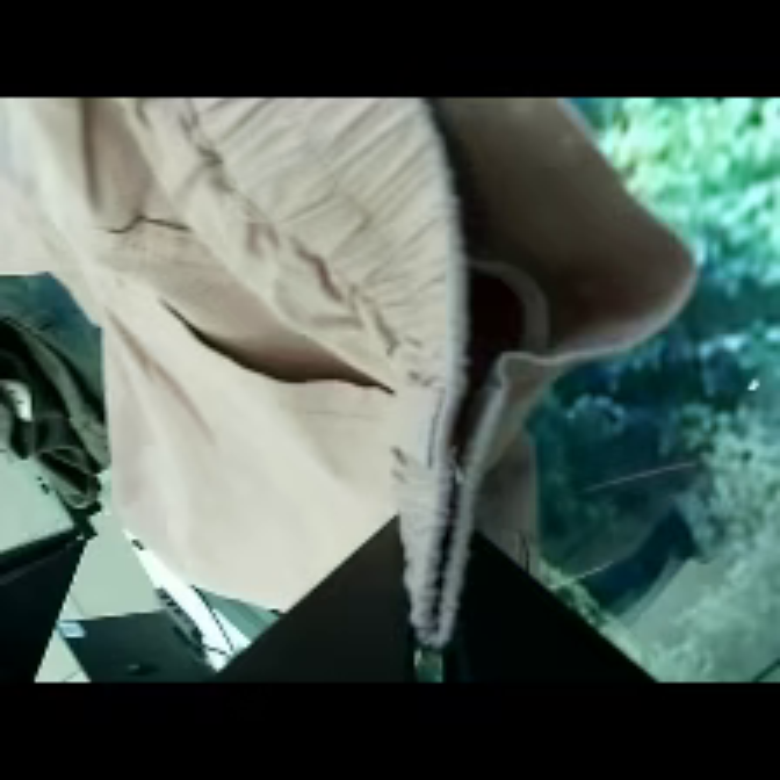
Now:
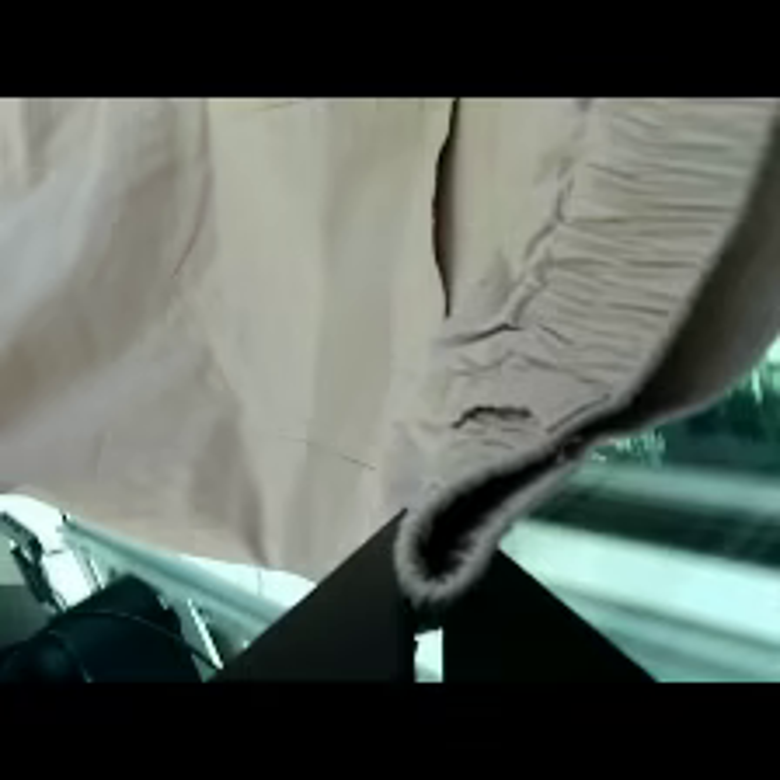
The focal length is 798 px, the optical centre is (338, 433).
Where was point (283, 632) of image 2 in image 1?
on the gripper
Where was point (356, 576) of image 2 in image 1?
on the gripper
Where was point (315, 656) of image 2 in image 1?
on the gripper
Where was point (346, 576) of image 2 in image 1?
on the gripper
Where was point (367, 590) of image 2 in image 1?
on the gripper
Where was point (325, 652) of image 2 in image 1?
on the gripper
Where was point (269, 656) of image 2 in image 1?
on the gripper
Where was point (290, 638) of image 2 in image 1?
on the gripper
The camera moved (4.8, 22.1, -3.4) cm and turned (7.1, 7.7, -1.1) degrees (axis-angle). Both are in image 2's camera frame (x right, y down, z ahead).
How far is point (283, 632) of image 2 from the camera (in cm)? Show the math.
Match in image 1: it moves with the camera, so can't triangulate
Estimated depth ≈ 11.1 cm
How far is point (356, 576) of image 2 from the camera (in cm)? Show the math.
Match in image 1: it moves with the camera, so can't triangulate
Estimated depth ≈ 13.0 cm
